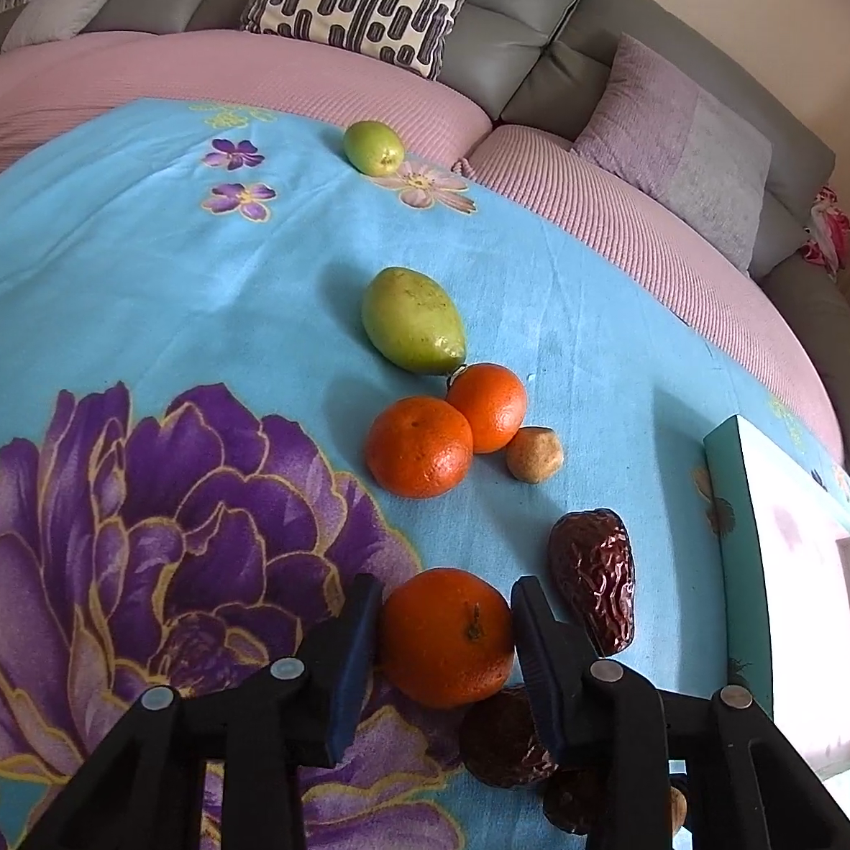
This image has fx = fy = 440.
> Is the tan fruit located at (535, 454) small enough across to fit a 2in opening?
yes
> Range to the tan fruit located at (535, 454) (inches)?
6.6in
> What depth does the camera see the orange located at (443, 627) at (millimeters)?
106mm
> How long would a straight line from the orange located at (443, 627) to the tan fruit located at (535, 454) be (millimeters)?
85mm
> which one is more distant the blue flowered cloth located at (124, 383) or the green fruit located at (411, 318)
the green fruit
